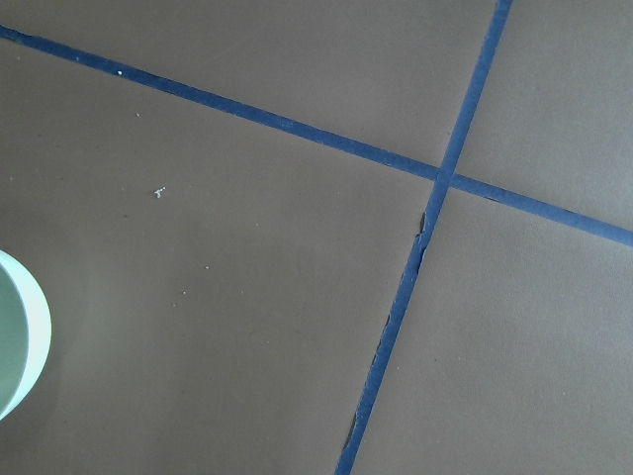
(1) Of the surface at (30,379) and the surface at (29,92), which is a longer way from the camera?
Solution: The surface at (29,92)
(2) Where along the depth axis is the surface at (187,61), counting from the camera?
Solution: 34.1 cm
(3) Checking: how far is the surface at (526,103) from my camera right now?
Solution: 32.7 cm
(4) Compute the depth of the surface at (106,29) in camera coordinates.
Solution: 34.6 cm
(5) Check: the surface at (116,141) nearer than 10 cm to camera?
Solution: No
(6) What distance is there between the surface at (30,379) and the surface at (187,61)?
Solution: 24.5 cm
